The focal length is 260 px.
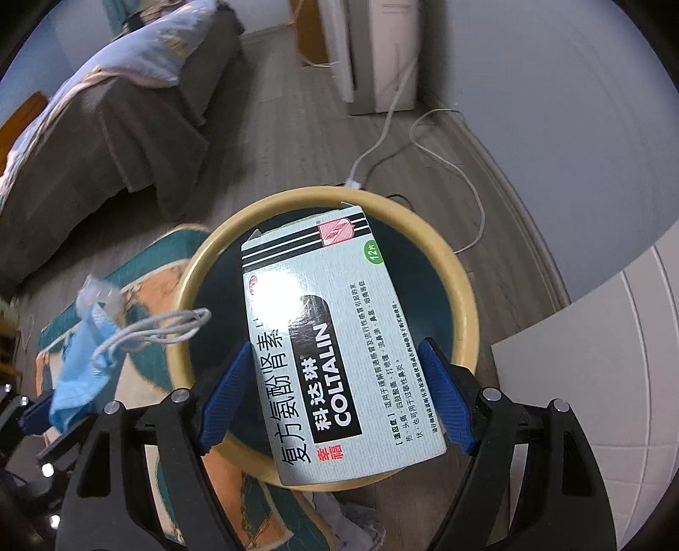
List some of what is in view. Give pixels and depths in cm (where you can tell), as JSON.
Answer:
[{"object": "white cable", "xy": [457, 168]}, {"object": "box", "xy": [339, 347], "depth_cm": 10.4}]

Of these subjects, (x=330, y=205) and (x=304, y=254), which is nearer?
(x=304, y=254)

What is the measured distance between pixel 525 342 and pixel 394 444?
1.044 ft

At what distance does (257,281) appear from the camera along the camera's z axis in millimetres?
124

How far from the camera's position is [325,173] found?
2.044 feet

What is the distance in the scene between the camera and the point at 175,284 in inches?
9.97

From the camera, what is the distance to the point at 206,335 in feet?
0.709

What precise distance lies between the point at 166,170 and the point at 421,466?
862 millimetres

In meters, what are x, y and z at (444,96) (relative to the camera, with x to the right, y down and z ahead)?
(0.326, -0.541, 0.591)

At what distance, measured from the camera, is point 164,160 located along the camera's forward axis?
52.1 cm

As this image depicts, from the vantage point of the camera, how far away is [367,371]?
98mm

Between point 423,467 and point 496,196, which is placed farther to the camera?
point 496,196

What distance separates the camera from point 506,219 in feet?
1.601

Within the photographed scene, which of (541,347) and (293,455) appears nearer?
(293,455)

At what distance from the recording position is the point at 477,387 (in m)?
0.076

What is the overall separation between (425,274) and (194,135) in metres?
0.728

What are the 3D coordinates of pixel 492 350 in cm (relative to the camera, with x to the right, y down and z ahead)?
(27.8, 13.1, 39.1)

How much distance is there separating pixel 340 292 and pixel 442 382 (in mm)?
57
